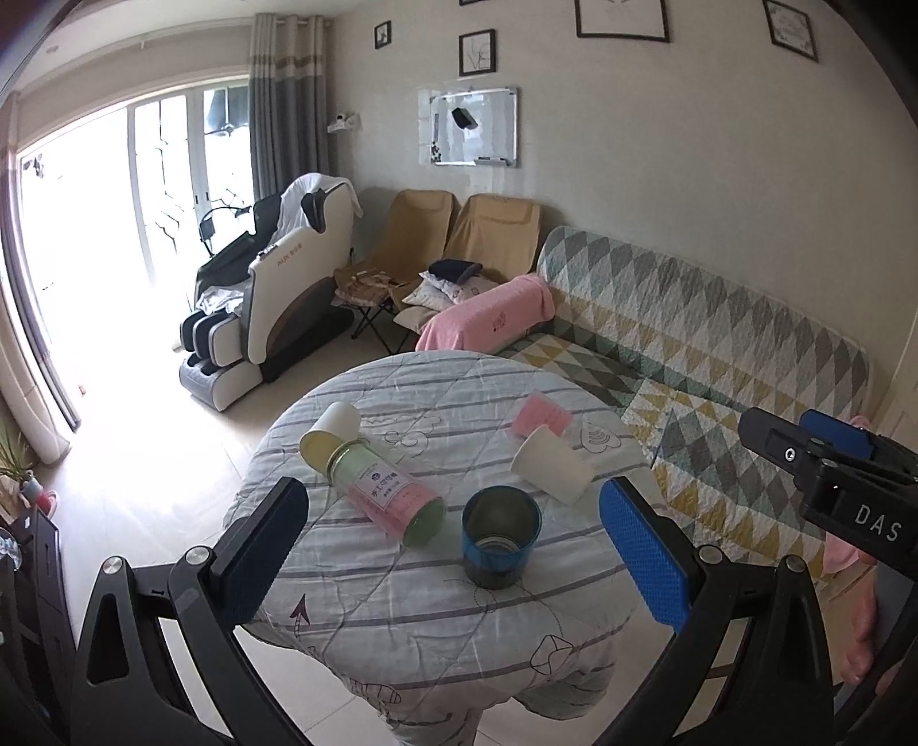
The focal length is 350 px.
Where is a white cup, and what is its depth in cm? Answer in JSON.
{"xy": [546, 462], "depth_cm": 39.4}
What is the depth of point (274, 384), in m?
1.839
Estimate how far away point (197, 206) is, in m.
1.934
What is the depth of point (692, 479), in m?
0.796
